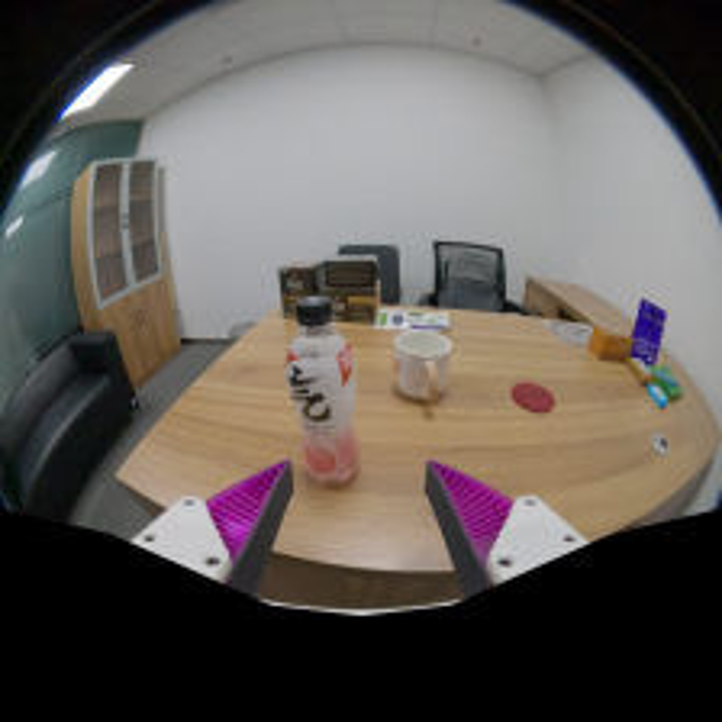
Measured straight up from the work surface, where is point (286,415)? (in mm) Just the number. 0
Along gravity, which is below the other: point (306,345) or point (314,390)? point (314,390)
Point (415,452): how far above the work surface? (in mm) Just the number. 0
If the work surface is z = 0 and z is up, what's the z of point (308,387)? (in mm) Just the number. 144
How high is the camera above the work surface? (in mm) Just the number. 281
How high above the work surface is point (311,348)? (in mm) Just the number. 176
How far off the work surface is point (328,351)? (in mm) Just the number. 173
